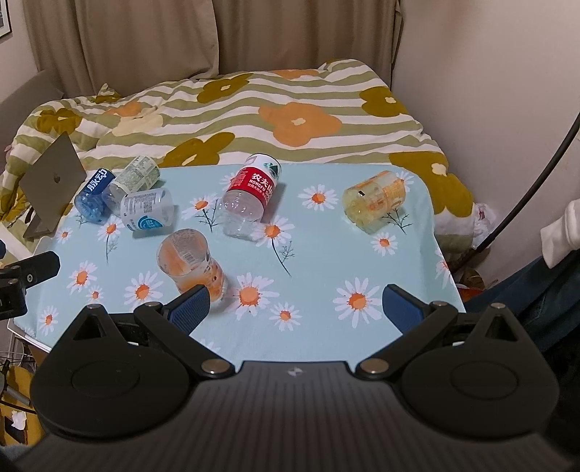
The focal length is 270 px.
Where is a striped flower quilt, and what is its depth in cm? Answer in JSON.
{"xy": [290, 108], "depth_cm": 93.9}
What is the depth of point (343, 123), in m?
0.88
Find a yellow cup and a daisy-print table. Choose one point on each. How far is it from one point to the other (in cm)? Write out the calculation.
Yellow cup: at (375, 201), depth ≈ 35.3 cm
Daisy-print table: at (326, 261), depth ≈ 35.3 cm
Gap in the image plane ≈ 10.5 cm
Depth gap = 35.3 - 35.3 = 0.0 cm
Distance = √(gap in the image plane² + depth gap²) = √(10.5² + 0.0²) = 10.5 cm
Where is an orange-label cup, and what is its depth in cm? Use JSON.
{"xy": [189, 265], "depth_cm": 24.9}
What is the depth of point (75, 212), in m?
0.41
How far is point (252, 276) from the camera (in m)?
0.34
